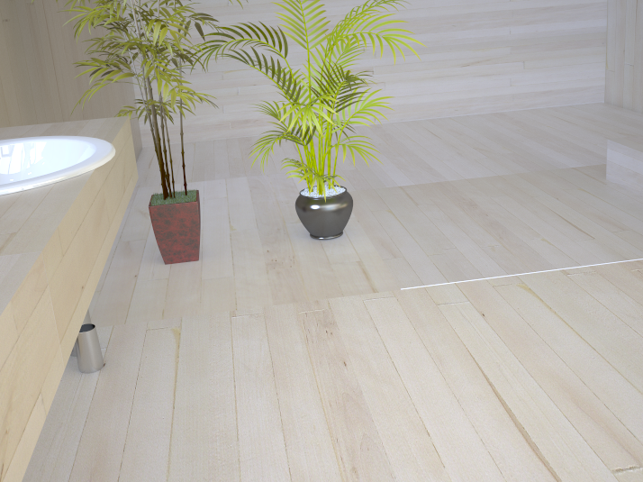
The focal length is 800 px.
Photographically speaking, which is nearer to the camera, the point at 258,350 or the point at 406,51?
the point at 258,350

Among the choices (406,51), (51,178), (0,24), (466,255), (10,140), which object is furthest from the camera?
(406,51)

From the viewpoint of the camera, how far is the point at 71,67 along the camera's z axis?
172 inches

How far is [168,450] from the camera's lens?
201cm

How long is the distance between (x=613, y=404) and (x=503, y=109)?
240 inches

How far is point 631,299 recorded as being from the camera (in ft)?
8.72

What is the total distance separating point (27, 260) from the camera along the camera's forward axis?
104cm

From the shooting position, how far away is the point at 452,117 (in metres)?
7.72

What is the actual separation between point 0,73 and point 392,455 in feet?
6.67

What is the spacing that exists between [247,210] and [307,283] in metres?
1.15

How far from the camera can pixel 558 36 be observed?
7660 millimetres

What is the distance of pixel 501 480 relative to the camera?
1783mm

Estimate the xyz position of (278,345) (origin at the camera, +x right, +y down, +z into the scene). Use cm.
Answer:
(-14, 33, 254)

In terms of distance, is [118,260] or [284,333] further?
[118,260]

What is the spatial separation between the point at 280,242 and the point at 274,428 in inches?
60.8

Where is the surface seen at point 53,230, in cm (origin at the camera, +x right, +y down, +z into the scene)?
(-39, -2, 117)

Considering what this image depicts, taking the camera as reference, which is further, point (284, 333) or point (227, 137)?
point (227, 137)

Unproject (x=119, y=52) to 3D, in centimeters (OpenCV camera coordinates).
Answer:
(-81, -75, 319)

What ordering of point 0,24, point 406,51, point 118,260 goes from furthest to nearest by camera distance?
point 406,51 > point 118,260 > point 0,24

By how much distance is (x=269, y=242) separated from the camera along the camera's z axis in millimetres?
3555

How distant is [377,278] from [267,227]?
0.91 meters

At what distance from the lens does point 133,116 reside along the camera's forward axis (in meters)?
7.02

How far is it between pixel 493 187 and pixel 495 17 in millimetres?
3023
